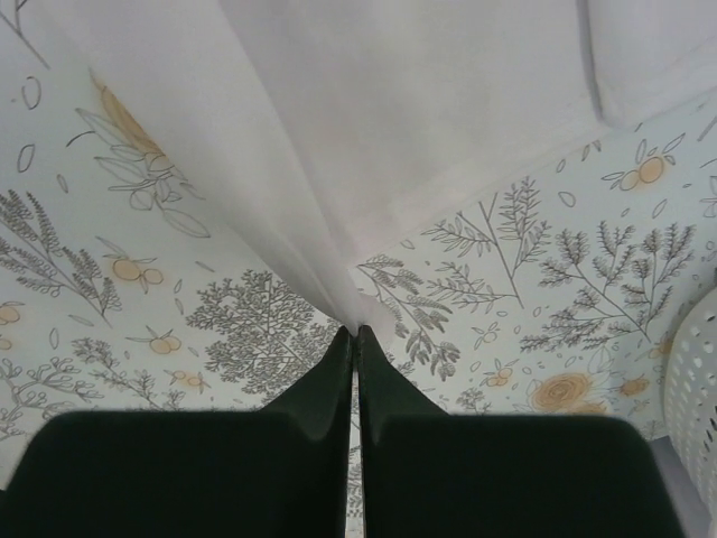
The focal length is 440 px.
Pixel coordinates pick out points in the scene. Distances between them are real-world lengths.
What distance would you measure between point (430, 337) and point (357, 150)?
116mm

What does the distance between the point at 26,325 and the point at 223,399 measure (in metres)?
0.103

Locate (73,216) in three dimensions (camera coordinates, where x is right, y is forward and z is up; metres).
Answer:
(-0.113, 0.172, 0.023)

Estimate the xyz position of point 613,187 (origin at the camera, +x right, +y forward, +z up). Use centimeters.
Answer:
(11.6, 19.9, 3.9)

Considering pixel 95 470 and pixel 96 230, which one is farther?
pixel 96 230

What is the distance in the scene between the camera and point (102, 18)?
5.28 inches

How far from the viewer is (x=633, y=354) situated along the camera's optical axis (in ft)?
0.907

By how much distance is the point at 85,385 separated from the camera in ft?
0.748

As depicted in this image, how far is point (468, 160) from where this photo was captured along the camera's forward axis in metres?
0.181

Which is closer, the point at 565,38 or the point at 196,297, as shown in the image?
the point at 565,38

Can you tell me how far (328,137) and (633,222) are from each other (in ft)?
0.507

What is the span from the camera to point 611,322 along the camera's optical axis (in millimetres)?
255

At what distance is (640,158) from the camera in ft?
0.629

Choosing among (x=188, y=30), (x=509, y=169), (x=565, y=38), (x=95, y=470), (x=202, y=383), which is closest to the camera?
(x=95, y=470)

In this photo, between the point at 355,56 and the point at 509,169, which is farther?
the point at 509,169

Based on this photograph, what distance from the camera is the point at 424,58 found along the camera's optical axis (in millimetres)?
155

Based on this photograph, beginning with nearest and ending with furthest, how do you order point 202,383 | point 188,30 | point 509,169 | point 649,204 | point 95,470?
1. point 95,470
2. point 188,30
3. point 509,169
4. point 649,204
5. point 202,383

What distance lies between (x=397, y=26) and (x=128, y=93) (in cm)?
9.3

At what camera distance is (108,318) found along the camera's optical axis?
0.670 feet

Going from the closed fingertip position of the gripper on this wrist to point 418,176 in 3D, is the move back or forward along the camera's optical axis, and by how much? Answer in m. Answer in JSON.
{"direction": "forward", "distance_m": 0.033}

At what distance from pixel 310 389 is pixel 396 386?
17mm

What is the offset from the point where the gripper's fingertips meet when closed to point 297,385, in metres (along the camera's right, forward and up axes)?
(-0.011, -0.058, -0.004)

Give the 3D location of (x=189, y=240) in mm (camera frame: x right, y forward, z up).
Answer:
(-72, 186, 14)

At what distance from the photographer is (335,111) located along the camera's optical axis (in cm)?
16.2

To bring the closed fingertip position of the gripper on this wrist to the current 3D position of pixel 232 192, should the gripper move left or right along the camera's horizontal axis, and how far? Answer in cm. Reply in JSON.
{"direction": "left", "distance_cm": 4.7}

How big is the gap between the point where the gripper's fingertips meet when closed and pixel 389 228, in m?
0.062
